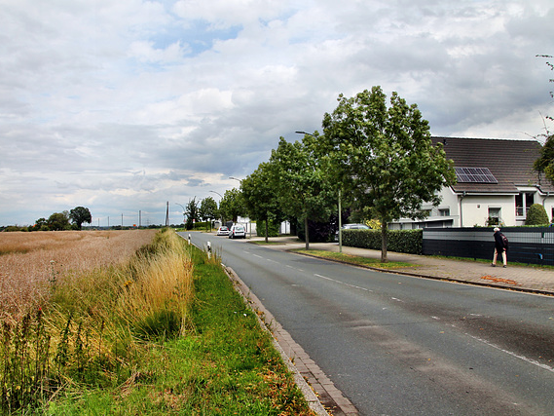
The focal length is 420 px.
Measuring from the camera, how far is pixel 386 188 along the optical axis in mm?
19057

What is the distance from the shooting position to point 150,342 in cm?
556

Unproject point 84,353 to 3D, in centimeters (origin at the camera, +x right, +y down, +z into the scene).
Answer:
(-210, 158, 452)

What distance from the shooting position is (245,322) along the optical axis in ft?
22.4

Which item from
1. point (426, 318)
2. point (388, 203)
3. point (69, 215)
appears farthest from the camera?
point (69, 215)

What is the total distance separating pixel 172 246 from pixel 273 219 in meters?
29.3

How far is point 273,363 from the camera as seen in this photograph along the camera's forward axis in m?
5.01

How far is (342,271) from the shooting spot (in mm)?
17414

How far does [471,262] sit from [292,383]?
17.3 m

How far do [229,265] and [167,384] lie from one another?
16.0 meters

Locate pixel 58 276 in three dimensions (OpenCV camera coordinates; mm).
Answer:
(-4107, 1283, 7810)

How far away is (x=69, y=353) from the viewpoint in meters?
4.61

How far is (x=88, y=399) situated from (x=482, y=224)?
3408 cm

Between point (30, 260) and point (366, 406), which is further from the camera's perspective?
point (30, 260)

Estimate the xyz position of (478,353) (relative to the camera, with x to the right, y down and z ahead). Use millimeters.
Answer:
(2884, 2076, 5985)

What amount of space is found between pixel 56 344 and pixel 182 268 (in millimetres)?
4670

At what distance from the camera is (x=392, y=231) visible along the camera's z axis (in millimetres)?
26797

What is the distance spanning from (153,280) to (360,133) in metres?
14.7

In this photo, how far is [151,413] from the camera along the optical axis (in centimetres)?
346

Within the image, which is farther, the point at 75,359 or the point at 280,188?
the point at 280,188

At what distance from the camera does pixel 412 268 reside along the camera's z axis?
17.5m

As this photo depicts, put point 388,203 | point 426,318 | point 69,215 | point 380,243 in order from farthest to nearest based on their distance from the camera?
point 69,215 → point 380,243 → point 388,203 → point 426,318

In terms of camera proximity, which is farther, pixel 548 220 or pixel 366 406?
pixel 548 220
